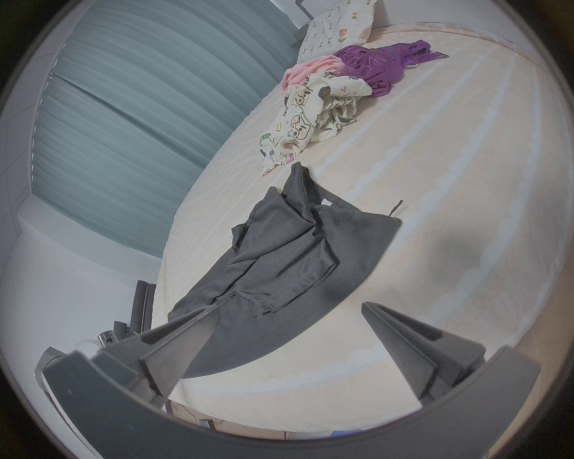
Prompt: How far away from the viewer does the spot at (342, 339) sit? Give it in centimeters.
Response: 13 cm or so.

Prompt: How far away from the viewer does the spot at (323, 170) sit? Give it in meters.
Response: Roughly 0.23 m.

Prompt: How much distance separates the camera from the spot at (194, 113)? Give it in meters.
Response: About 1.06 m from the camera.

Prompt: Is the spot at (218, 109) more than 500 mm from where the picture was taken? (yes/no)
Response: Yes.

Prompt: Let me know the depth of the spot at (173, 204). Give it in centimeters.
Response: Roughly 162 cm.

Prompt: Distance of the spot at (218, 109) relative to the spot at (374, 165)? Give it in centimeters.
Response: About 157 cm apart.

